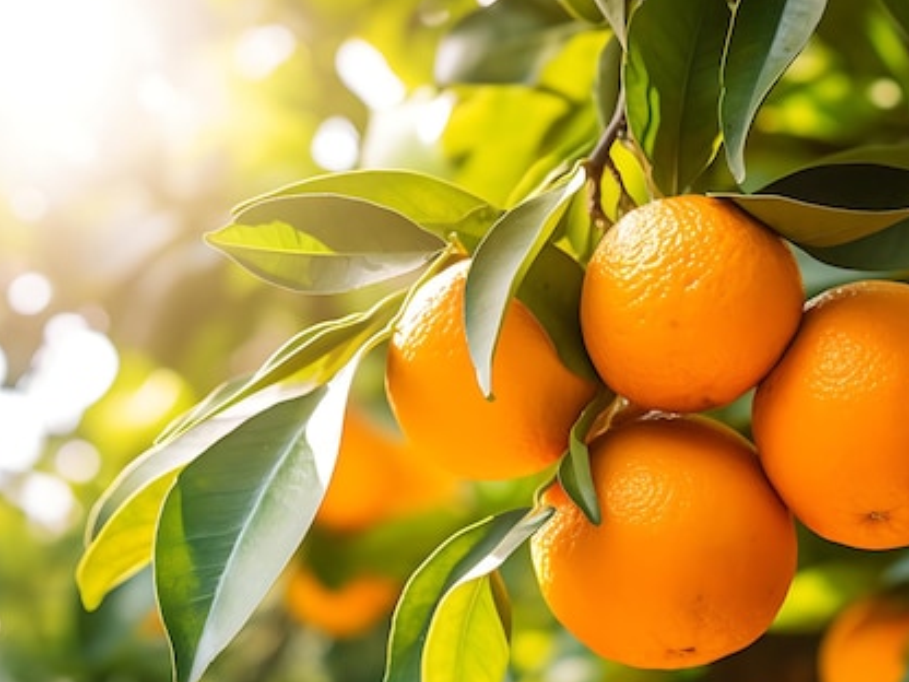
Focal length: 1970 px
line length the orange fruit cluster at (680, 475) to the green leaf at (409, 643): 0.09 metres
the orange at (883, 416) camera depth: 0.54 metres
